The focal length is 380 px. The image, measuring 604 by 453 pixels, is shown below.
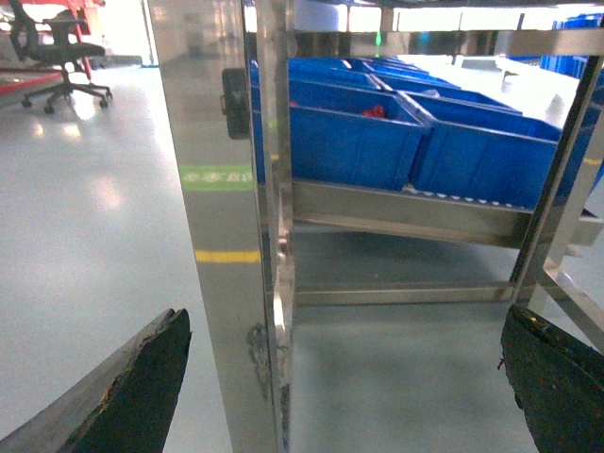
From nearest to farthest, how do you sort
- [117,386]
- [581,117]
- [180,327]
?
[117,386] → [180,327] → [581,117]

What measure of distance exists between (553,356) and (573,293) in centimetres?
83.1

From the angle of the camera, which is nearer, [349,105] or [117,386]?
[117,386]

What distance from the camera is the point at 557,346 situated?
0.260 feet

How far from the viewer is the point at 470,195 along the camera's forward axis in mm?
939

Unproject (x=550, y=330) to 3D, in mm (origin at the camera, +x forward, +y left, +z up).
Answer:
(84, -54, -22)

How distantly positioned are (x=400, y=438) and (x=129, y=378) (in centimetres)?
72.5

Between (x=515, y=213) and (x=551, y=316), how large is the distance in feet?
1.069

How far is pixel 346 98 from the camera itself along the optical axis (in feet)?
3.622

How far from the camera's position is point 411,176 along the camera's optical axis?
936 millimetres

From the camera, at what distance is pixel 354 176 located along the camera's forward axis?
0.889 meters

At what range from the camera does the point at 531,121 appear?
1163 mm

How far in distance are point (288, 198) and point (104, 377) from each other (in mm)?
700

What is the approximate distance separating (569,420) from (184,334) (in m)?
0.088

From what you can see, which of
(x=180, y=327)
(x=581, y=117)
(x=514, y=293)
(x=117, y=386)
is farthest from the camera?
(x=514, y=293)

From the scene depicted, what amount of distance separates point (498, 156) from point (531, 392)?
912mm

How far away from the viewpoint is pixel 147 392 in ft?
0.257

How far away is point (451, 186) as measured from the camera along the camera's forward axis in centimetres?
92.2

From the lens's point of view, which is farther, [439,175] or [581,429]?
[439,175]

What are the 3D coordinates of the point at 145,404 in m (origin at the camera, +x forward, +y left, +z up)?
(0.078, 0.034, -0.035)

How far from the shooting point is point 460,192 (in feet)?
3.055

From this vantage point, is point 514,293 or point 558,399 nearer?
point 558,399

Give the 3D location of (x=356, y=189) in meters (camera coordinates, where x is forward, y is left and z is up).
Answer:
(0.854, -0.105, 0.099)
